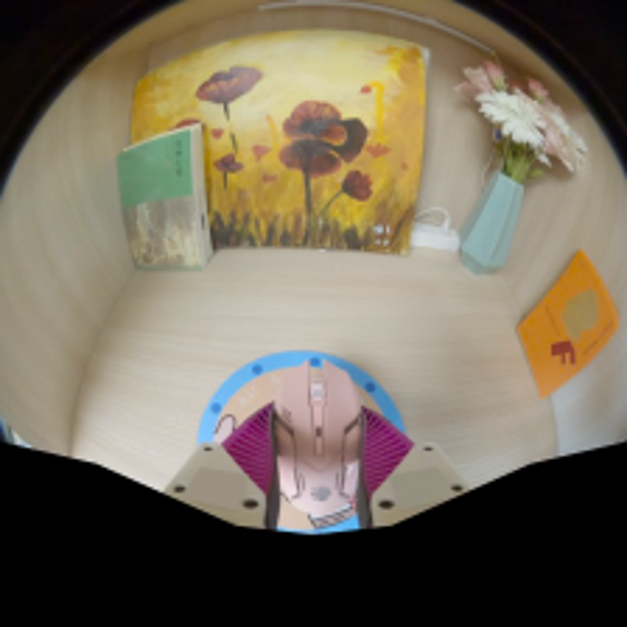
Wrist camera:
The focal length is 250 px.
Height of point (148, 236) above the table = 67 mm
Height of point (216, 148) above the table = 181 mm
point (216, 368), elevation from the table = 0 mm
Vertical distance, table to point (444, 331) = 0 mm
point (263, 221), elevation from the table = 53 mm
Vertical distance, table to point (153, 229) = 79 mm
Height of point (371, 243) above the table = 24 mm
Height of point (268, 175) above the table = 129 mm
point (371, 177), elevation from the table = 132 mm
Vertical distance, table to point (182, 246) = 43 mm
